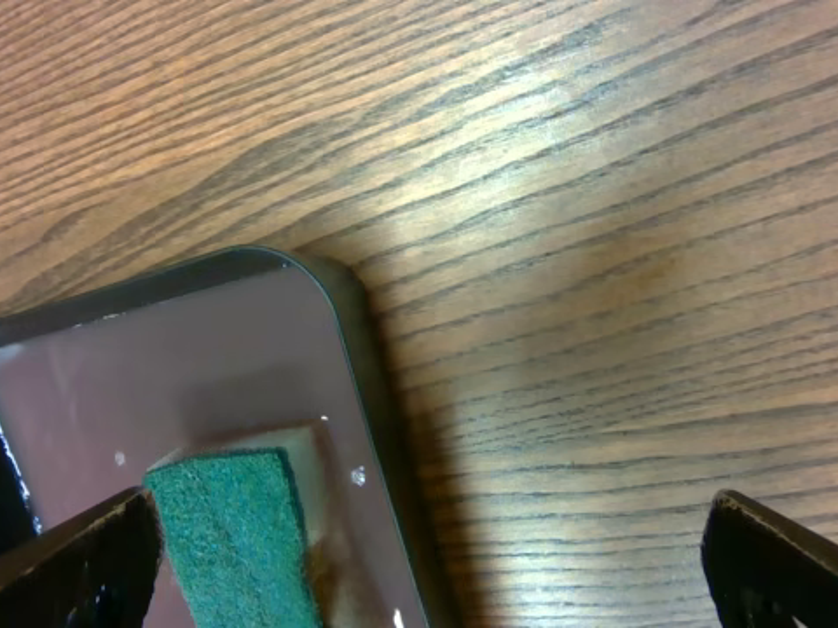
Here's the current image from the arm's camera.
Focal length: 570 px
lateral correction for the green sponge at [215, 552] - Left.
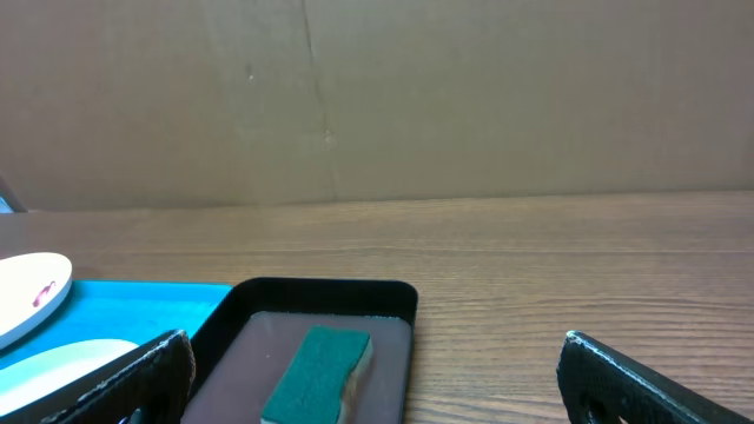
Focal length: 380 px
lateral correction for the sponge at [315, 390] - Left.
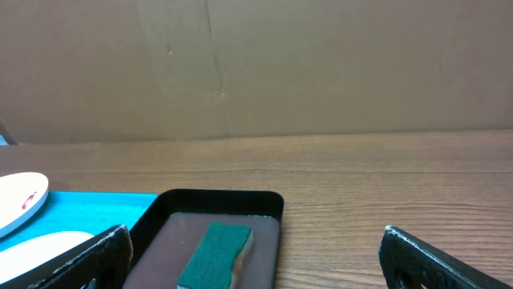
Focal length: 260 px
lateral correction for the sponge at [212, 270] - Left.
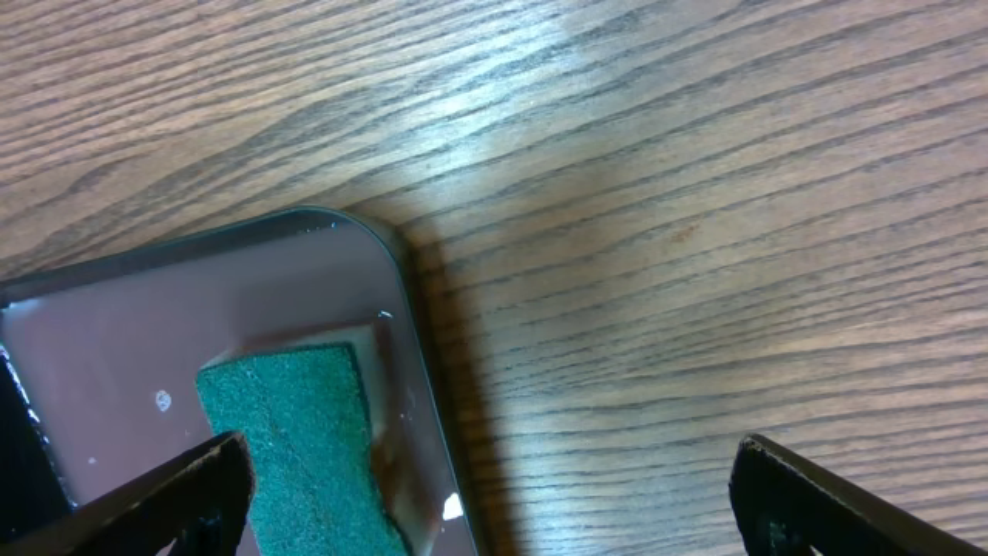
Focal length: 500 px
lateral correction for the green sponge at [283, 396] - Left.
